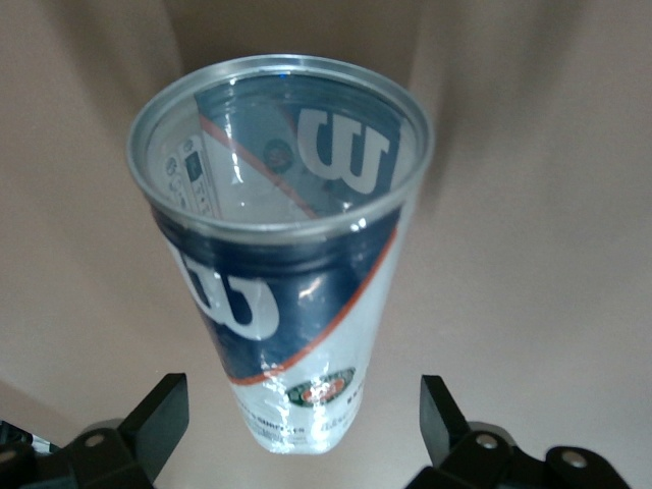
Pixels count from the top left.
What depth would a depth sensor at the camera report for the point at (x=52, y=389)?
The point at (x=52, y=389) lies at roughly 332 millimeters from the camera.
how far the point at (x=297, y=307) from the point at (x=24, y=469)
In the real scene, the point at (x=297, y=307) and the point at (x=24, y=469) are separated by 76 millimeters, point to point.
Could you tell me how far apart the point at (x=500, y=344) and the point at (x=57, y=412) really are?
Straight-line distance, the point at (x=500, y=344) to the point at (x=57, y=412): 402 millimeters.
How far away from the viewer does the point at (x=57, y=412) sit?
From the lens, the point at (x=57, y=412) is about 374 millimeters away.
Which has more distance from the camera: the point at (x=297, y=307) or the point at (x=580, y=380)?
Comparing the point at (x=297, y=307) and the point at (x=580, y=380), the more distant object is the point at (x=580, y=380).
Please verify whether the lens is less than 200 millimeters from the point at (x=194, y=339).
nope
What is the depth value of the point at (x=24, y=469)?
The range from the camera to the point at (x=24, y=469) is 95 millimeters.
